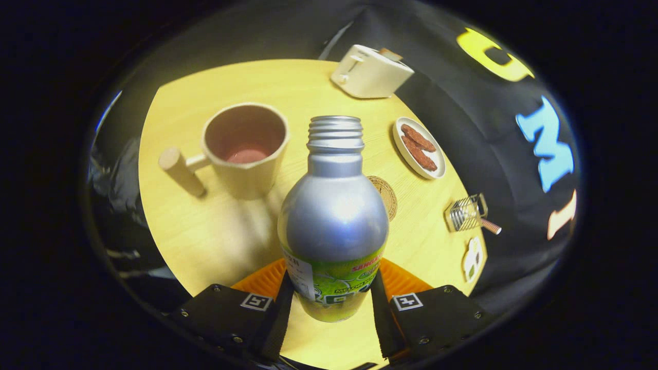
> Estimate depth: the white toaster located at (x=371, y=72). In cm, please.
~29 centimetres
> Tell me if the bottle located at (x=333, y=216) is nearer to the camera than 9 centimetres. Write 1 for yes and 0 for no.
1
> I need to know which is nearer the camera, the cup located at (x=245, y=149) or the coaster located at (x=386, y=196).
the cup
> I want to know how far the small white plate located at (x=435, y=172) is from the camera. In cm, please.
~35 centimetres
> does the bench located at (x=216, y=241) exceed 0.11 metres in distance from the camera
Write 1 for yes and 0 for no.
1
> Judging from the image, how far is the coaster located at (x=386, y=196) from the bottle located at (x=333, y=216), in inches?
~9 inches
